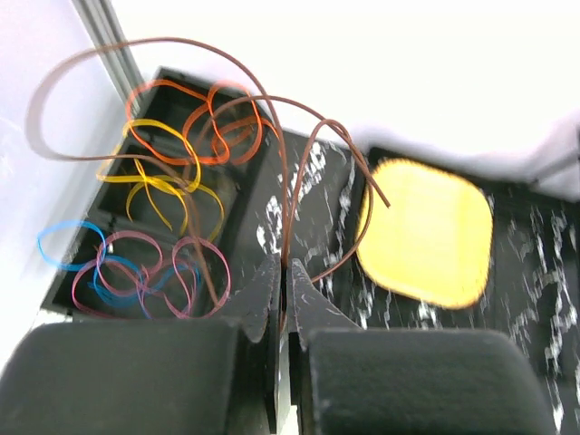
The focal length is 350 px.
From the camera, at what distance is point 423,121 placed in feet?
1.635

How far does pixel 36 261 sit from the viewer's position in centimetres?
47.1

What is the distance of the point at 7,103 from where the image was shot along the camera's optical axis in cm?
35.6

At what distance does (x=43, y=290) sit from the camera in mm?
504

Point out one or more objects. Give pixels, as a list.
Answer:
- thin brown cable [284,152]

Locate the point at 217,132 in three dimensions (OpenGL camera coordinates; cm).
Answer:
(-11.3, 13.4, -53.8)

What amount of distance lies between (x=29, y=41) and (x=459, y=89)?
0.480 m

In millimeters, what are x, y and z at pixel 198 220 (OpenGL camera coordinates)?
(-140, 0, -531)

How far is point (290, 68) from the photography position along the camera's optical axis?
460 millimetres

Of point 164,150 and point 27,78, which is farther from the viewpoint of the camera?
point 164,150

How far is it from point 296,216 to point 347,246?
0.094 metres

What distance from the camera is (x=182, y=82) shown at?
1.704ft

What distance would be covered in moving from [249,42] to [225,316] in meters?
0.429

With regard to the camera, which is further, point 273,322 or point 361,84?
point 361,84

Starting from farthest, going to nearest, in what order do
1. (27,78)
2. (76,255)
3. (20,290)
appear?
(20,290) > (76,255) > (27,78)

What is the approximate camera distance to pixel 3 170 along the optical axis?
373 mm

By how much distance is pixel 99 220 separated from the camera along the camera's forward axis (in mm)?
438

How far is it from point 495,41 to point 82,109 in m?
0.509
